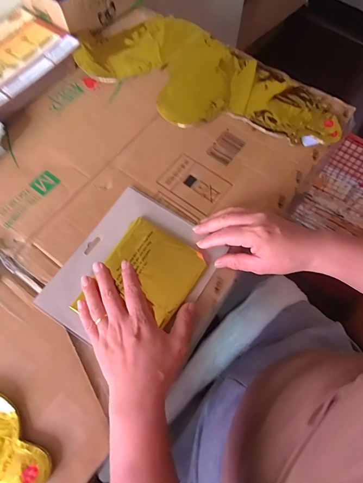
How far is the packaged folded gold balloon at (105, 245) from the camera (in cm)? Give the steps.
Opposite edges: (183, 218), (81, 340)
True size ≈ 20.1 cm
Apparent size = √((183 − 81)² + (340 − 218)²) = 159 px
Focal length ≈ 310 px
Distance from the camera = focal length × true size ÷ apparent size = 310 × 20.1 ÷ 159 = 39.2 cm
